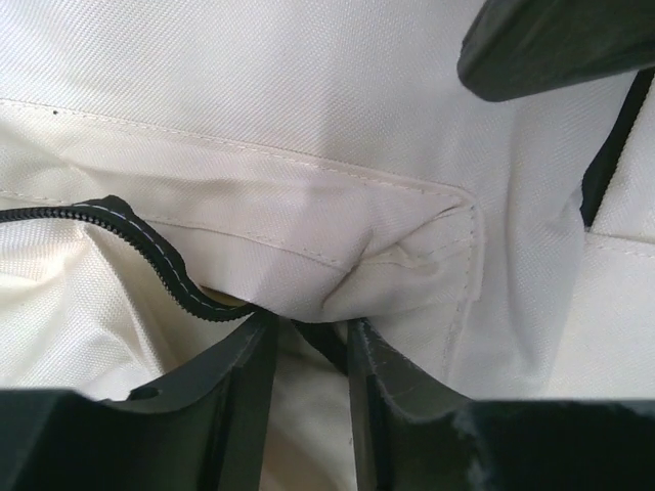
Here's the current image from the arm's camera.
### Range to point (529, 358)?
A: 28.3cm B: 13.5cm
B

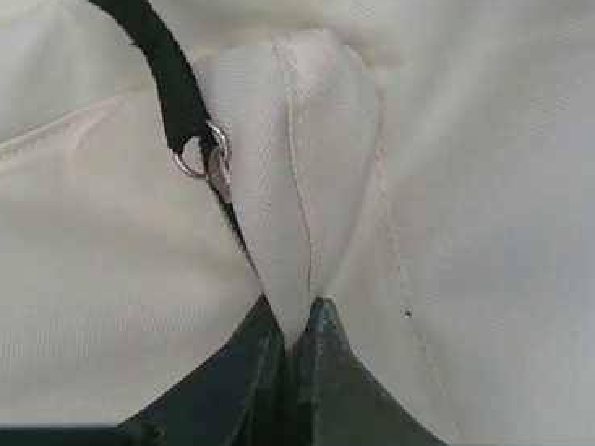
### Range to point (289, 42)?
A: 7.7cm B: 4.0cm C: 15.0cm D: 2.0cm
C

